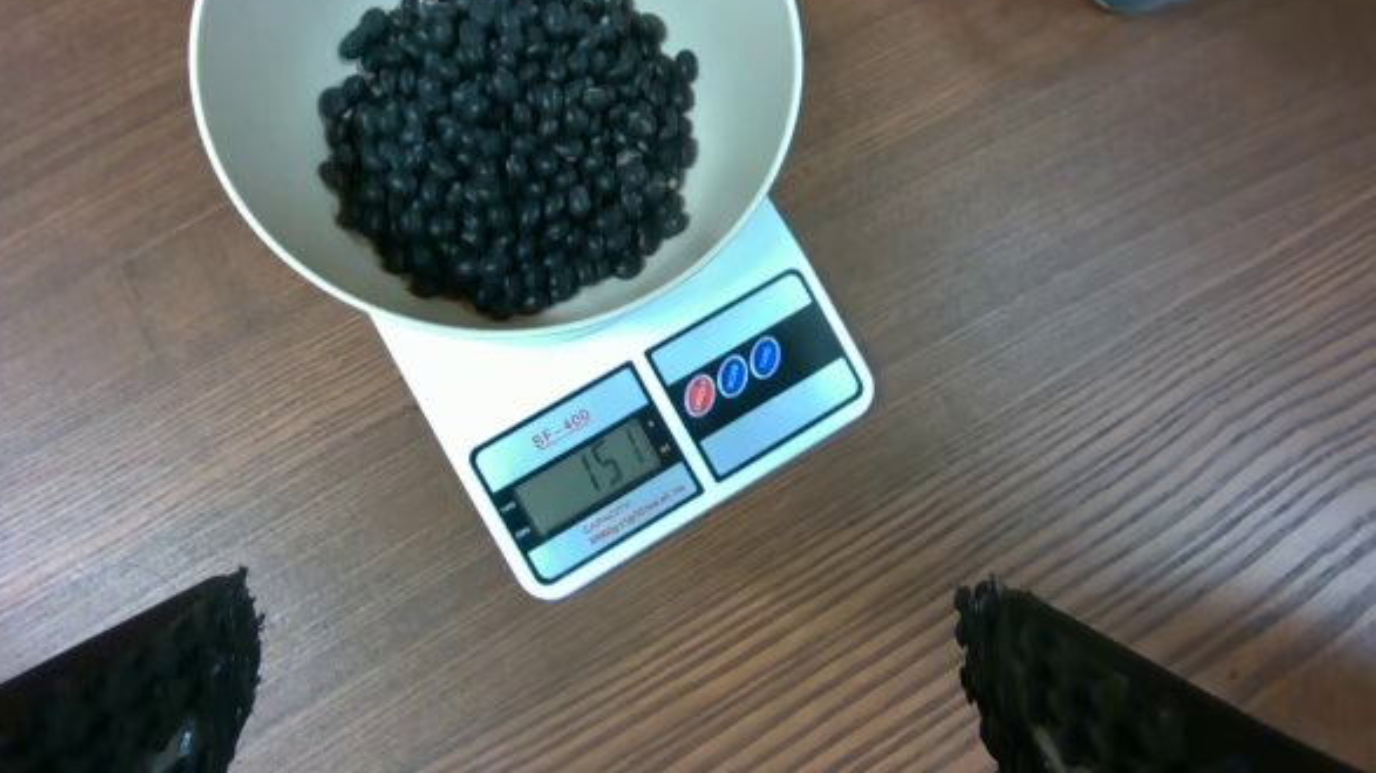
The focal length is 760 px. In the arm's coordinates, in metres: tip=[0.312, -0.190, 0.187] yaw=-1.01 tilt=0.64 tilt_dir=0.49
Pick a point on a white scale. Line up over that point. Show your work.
White scale: pixel (608, 429)
Spot straight below the gripper: (597, 539)
Error right in the picture ≈ 0.003 m
Error up in the picture ≈ 0.039 m
Picture right, in the arm's axes = (cos(yaw), sin(yaw)) = (cos(-1.01), sin(-1.01)) = (0.532, -0.847)
Picture up, in the arm's axes = (-sin(yaw), cos(yaw)) = (0.847, 0.532)
Move = error right * picture right + error up * picture up = 0.003 * (0.532, -0.847) + 0.039 * (0.847, 0.532) = (0.035, 0.018) m
New position = tip + move = (0.312, -0.190) + (0.035, 0.018) = (0.347, -0.172) m
Length of the move = sqrt(0.035^2 + 0.018^2) = 0.039 m
Lined up to begin with (within 0.02 m)? 0.039 >= 0.02, so no
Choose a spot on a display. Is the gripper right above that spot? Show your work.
Display: pixel (582, 481)
Spot straight below the gripper: (597, 539)
Error right in the picture ≈ -0.006 m
Error up in the picture ≈ 0.020 m
Picture right, in the arm's axes = (cos(yaw), sin(yaw)) = (cos(-1.01), sin(-1.01)) = (0.532, -0.847)
Picture up, in the arm's axes = (-sin(yaw), cos(yaw)) = (0.847, 0.532)
Move = error right * picture right + error up * picture up = -0.006 * (0.532, -0.847) + 0.020 * (0.847, 0.532) = (0.014, 0.016) m
New position = tip + move = (0.312, -0.190) + (0.014, 0.016) = (0.326, -0.174) m
Length of the move = sqrt(0.014^2 + 0.016^2) = 0.021 m
Lined up (within 0.02 m)? 0.021 >= 0.02, so no
